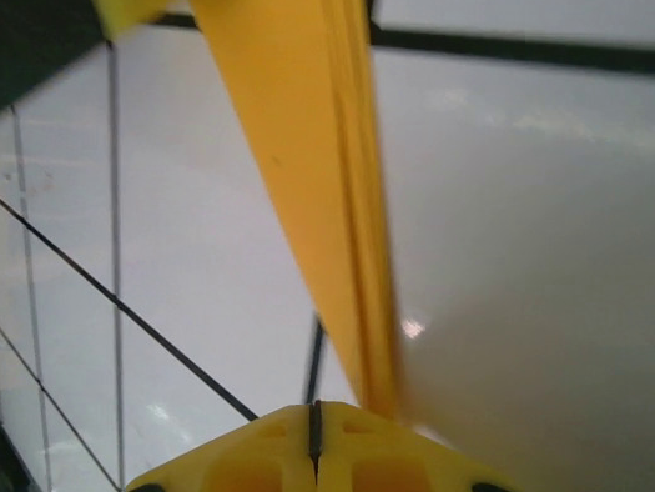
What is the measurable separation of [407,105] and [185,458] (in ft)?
0.22

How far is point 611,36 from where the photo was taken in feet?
0.22

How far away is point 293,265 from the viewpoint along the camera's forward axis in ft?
0.38

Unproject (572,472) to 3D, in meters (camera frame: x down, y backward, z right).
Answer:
(0.036, -0.080, 0.039)

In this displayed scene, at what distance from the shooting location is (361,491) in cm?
7.1

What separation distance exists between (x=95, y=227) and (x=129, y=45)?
0.07 metres

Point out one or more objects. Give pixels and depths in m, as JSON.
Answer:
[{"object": "paper", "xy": [306, 132], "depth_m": 0.103}]

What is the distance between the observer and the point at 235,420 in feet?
0.47

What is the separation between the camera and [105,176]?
173mm

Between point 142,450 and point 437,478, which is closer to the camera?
point 437,478

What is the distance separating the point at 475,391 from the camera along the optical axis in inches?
3.50

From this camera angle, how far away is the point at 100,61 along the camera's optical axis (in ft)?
0.53

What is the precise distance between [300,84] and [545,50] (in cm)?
4.8

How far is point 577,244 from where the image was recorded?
73 millimetres

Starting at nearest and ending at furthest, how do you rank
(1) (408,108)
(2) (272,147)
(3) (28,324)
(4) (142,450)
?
(1) (408,108) → (2) (272,147) → (4) (142,450) → (3) (28,324)

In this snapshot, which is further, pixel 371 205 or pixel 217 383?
pixel 217 383

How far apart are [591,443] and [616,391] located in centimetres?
1.0

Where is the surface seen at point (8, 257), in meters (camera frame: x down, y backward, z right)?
(0.007, -0.277, -0.186)
